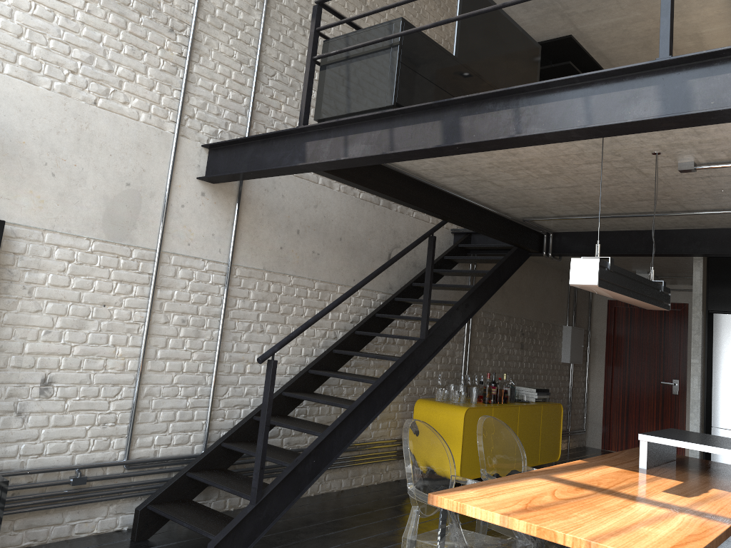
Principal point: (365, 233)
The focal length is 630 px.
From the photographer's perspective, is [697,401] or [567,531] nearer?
[567,531]

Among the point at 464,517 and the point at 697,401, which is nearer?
the point at 464,517

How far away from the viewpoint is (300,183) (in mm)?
5070

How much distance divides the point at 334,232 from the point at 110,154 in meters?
2.05

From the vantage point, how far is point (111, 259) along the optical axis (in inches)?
151

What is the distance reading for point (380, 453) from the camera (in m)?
5.72

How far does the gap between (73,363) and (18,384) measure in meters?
0.31

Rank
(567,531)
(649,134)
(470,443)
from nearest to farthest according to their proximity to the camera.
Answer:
(567,531)
(649,134)
(470,443)

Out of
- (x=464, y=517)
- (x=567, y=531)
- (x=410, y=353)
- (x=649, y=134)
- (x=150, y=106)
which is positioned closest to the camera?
(x=567, y=531)

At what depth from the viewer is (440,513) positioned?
8.36ft

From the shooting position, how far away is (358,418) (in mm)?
4168

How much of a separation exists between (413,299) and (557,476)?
249 cm

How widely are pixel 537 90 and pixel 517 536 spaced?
6.74ft

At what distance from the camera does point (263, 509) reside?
3.53 meters

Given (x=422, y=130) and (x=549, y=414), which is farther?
(x=549, y=414)

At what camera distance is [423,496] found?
2.73m

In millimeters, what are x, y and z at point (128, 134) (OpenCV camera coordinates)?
(-1482, -615, 3944)

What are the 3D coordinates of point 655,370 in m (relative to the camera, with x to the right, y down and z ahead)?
(4.19, 1.99, 9.12)

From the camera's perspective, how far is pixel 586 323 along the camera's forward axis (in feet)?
31.5

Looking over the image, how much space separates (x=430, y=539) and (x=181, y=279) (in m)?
2.31

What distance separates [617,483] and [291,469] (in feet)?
5.82

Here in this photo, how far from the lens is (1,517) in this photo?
2.71 m

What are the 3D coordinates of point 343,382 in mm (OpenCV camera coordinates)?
(-192, 1277, 5407)
